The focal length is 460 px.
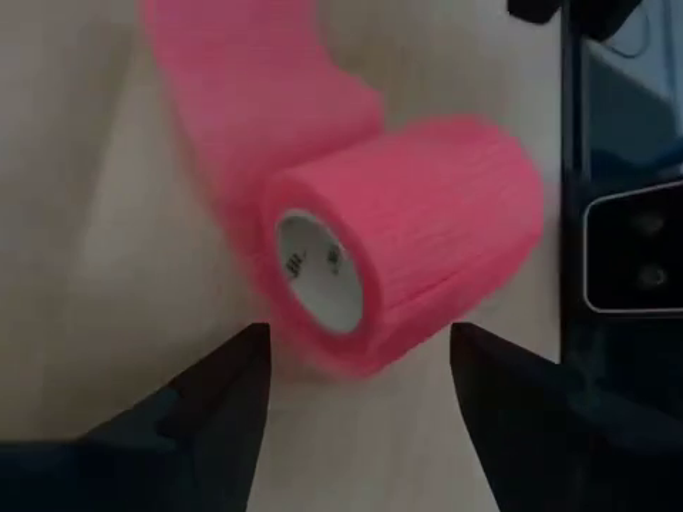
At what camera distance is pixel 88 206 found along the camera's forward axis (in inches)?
3.89

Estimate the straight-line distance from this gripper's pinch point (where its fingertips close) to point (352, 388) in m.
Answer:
0.025

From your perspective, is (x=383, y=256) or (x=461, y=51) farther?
(x=461, y=51)

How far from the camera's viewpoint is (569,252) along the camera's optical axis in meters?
0.178

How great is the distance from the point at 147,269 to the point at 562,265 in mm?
150

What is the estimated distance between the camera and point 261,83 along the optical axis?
0.124 metres

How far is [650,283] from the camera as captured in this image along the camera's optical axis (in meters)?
0.152

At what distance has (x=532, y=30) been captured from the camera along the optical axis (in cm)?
19.9

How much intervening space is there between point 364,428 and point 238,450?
59 millimetres

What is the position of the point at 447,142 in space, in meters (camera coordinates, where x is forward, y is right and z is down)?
(0.104, 0.023, -0.025)

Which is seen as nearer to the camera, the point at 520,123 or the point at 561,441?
the point at 561,441

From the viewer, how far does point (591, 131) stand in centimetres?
20.9

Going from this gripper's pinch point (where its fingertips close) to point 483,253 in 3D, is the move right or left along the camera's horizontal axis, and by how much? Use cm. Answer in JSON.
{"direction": "right", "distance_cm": 2.5}

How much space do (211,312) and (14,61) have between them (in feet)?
0.227

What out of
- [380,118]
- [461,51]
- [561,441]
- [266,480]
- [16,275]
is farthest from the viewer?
[461,51]

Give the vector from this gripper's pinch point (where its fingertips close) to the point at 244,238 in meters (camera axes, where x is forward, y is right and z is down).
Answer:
(0.007, -0.029, -0.025)

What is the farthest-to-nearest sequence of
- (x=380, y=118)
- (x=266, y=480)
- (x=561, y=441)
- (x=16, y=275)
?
(x=380, y=118)
(x=266, y=480)
(x=16, y=275)
(x=561, y=441)

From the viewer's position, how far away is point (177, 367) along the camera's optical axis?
0.340 ft

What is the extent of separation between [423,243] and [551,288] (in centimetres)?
11.2

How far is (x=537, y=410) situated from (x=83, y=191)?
9.9cm

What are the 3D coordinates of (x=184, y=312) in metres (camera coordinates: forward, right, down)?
(0.106, -0.037, 0.013)

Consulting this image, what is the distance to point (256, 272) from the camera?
0.385ft

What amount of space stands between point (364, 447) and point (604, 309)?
0.096 metres

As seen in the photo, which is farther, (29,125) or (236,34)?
(236,34)

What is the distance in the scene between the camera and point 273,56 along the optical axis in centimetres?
12.7

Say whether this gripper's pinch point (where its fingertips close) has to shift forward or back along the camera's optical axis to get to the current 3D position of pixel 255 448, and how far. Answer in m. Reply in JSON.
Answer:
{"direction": "back", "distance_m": 0.023}

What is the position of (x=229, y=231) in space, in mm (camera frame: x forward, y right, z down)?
(115, -28, -6)
